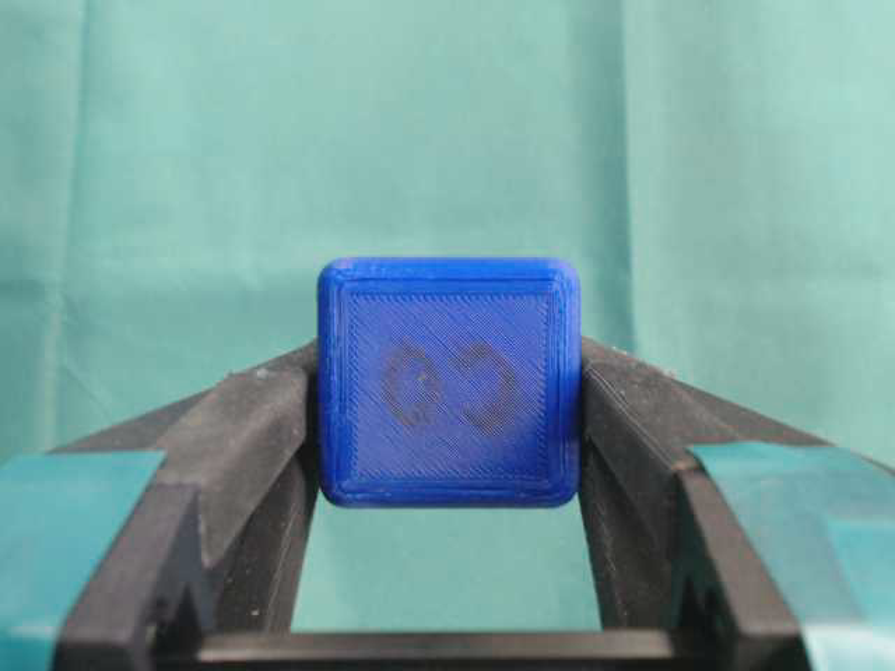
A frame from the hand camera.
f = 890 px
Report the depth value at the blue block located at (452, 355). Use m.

That's 0.139 m.

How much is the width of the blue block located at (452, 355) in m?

Around 0.040 m across.

